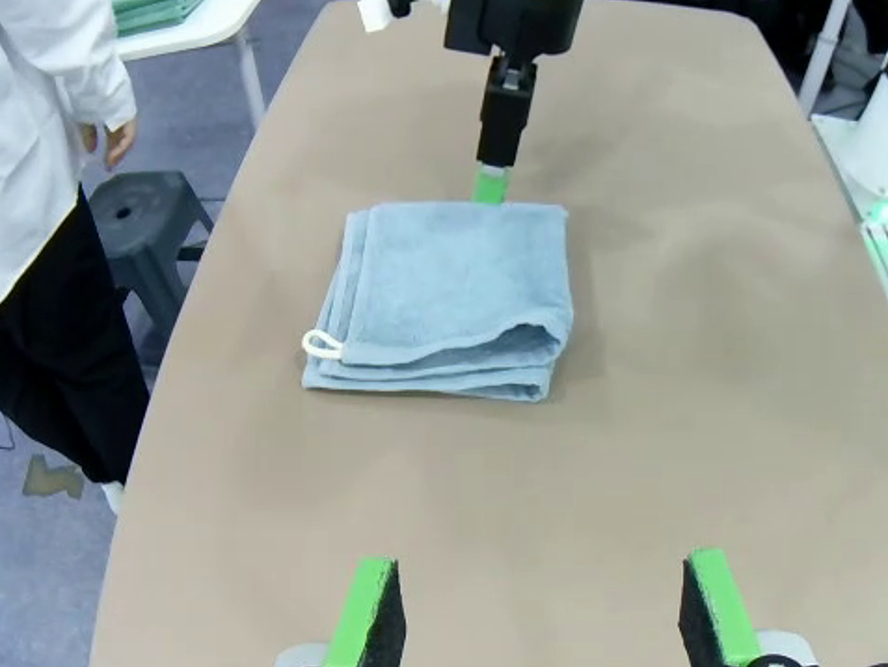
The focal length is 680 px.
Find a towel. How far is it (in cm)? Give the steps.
Position in the image: (451, 300)
Edge pixels: (327, 290), (571, 305)
Span in pixels = sqrt((571 - 327)**2 + (305 - 290)**2) = 244 px
True span ~ 18.8 cm
Depth = focal length * true span / span in pixels = 680 * 18.8 / 244 = 52.4 cm
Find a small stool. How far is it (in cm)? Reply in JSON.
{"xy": [144, 211], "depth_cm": 121.9}
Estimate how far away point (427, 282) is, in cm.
51.4
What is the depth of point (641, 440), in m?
0.452
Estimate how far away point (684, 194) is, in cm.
59.2
